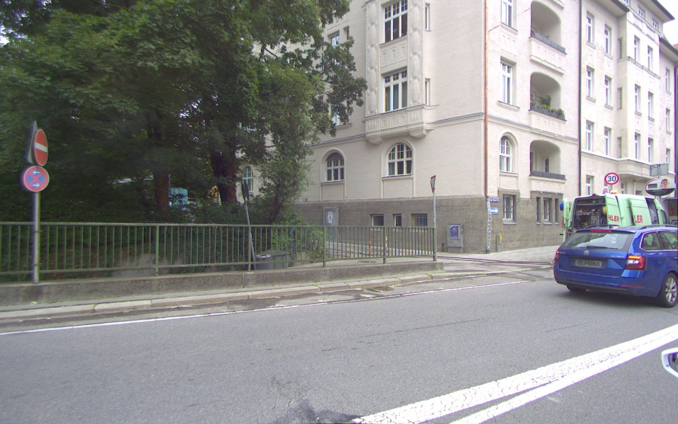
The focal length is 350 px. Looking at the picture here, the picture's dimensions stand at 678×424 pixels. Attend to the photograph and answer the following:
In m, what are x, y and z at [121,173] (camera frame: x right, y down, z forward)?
(-10.34, -1.84, 16.35)

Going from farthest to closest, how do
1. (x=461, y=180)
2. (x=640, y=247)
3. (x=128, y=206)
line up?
1. (x=461, y=180)
2. (x=128, y=206)
3. (x=640, y=247)

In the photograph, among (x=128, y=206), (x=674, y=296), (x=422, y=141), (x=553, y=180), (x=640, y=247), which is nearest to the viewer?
(x=640, y=247)

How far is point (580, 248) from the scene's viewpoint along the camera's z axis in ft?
21.4

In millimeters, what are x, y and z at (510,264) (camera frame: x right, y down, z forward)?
(5909, 1675, 12151)

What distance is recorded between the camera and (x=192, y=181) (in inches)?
544

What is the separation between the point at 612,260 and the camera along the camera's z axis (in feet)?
20.3

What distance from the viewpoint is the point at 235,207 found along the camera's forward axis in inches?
638

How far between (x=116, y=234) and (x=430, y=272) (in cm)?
1027

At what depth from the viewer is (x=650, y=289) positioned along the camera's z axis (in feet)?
20.1

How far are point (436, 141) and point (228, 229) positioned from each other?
11.7m

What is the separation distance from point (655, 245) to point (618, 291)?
183 cm

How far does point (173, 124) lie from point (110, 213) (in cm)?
358

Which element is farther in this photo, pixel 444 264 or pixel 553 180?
pixel 553 180

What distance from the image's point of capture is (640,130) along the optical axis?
27299mm

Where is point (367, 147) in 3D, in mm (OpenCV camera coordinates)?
(1604, -4011, 21527)

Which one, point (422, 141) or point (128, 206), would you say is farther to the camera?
point (422, 141)

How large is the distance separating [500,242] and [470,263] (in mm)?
6568

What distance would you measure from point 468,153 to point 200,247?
1328cm

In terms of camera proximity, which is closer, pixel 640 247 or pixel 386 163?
pixel 640 247

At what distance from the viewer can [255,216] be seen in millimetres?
16127

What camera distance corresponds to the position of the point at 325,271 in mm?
8485

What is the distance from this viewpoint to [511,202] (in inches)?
742
